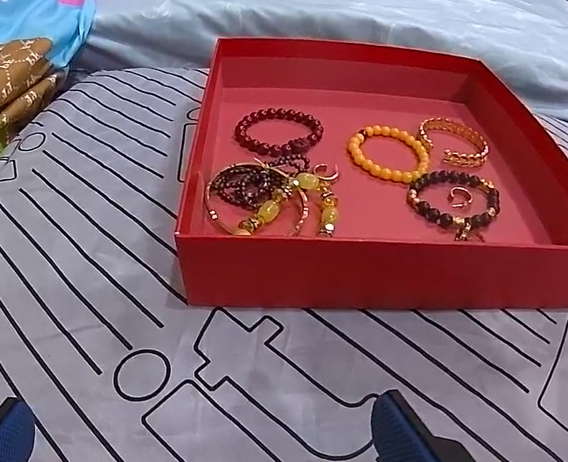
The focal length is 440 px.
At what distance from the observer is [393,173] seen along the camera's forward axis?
0.955 ft

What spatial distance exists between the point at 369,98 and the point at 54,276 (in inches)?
11.67

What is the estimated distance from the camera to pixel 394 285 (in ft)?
0.659

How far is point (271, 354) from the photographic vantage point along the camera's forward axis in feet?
0.643

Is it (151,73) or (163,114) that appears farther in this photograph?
(151,73)

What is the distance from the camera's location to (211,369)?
7.37 inches

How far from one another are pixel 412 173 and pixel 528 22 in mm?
550

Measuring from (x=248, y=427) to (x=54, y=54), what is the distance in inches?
17.05

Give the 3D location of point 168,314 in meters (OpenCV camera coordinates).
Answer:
(-0.056, 0.040, 0.207)

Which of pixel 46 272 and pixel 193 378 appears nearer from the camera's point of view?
pixel 193 378

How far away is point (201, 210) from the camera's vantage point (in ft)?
0.800

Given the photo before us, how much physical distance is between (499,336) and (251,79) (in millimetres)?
284

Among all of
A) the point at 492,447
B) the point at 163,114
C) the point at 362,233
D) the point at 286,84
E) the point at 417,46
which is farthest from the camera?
the point at 417,46

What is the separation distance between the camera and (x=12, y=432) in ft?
0.257

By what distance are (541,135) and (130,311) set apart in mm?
297

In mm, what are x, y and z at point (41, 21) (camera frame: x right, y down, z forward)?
(-264, -252, 411)

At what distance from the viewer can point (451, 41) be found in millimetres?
462

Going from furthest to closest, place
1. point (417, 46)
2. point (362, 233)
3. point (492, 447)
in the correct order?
point (417, 46)
point (362, 233)
point (492, 447)

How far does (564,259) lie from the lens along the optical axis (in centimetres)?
19.0

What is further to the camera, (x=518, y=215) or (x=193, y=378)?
(x=518, y=215)

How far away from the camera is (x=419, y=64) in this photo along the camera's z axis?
0.366 meters

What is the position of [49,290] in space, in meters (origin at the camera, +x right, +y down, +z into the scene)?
(-0.124, 0.031, 0.210)

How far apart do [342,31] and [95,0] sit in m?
0.319
